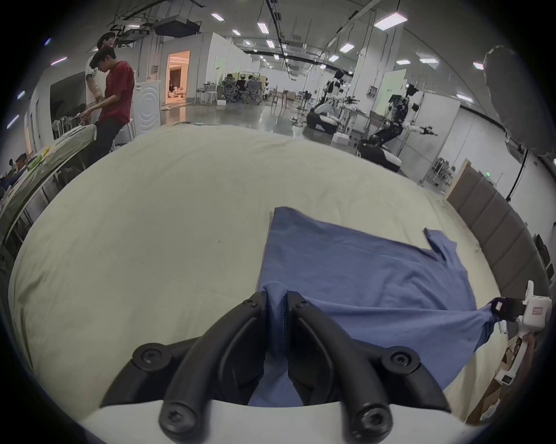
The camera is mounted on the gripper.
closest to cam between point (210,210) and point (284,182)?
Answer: point (210,210)
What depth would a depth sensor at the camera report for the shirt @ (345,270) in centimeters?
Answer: 22.2 centimeters
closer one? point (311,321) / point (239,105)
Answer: point (311,321)
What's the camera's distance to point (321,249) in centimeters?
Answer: 24.7 centimeters
